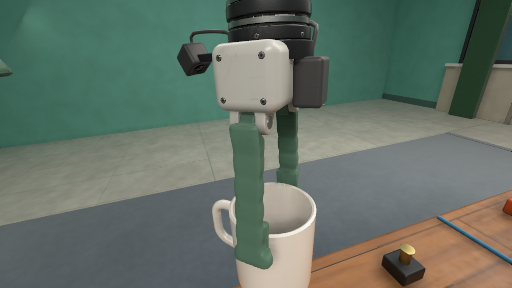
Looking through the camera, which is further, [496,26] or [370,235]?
[496,26]

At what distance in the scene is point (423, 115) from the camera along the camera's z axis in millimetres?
4127

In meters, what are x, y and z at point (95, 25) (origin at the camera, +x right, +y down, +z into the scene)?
(-2.502, -1.847, 3.379)

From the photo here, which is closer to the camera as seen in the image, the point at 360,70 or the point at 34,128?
the point at 34,128

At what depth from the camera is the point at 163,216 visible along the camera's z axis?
1803 millimetres

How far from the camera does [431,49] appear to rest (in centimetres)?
441.2

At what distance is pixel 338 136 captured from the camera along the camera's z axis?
3327 mm

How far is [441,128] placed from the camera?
343.6 centimetres

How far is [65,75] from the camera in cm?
347.7

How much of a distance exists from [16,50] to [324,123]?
16.229 feet

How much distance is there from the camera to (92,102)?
371.8cm

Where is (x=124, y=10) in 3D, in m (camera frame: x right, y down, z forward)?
(-2.079, -2.110, 3.426)

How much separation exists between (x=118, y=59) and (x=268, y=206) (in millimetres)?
4334

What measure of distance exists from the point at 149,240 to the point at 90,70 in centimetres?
336.9

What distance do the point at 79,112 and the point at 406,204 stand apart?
15.721 feet

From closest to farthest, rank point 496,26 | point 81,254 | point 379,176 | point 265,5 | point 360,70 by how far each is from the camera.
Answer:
point 265,5, point 81,254, point 379,176, point 496,26, point 360,70

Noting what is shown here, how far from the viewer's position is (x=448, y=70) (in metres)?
4.105

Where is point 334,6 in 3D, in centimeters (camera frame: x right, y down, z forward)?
(161.5, -282.9, 445.9)

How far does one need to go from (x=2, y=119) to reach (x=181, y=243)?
410.2 centimetres

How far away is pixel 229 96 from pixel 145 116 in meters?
4.444

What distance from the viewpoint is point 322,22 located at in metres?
4.496

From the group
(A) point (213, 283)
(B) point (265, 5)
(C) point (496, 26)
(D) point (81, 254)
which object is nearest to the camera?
(B) point (265, 5)
